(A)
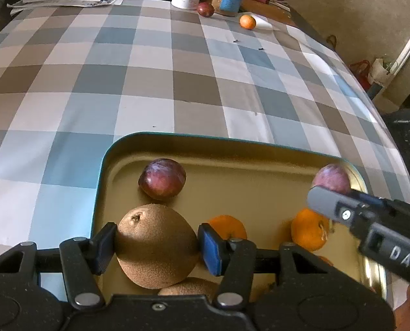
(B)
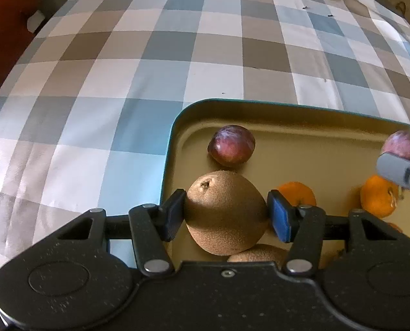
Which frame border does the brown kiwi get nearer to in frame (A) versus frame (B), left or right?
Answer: left
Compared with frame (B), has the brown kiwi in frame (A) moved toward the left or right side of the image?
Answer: left
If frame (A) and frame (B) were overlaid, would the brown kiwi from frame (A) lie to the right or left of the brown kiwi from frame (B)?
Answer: left
